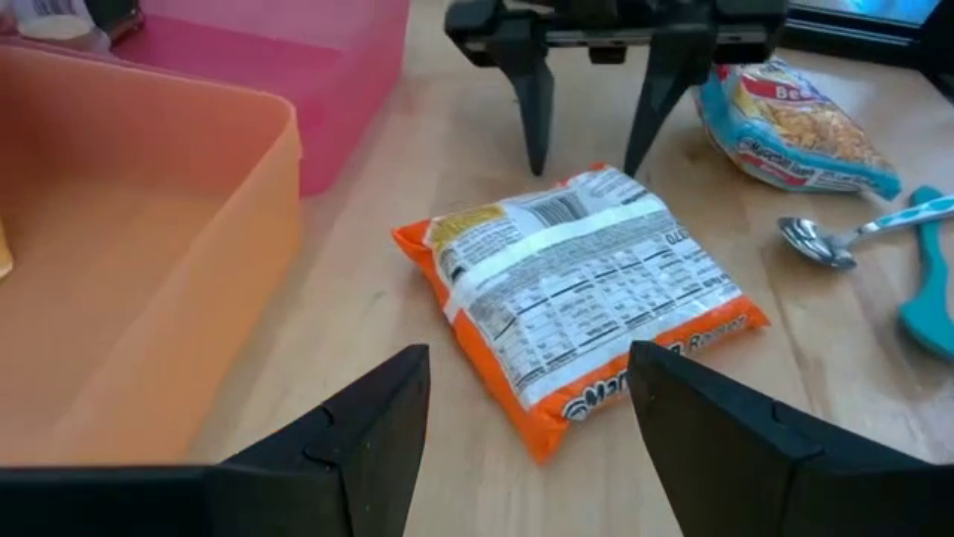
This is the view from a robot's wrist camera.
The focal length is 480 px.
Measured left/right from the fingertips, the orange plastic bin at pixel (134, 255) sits 17.3 cm left.
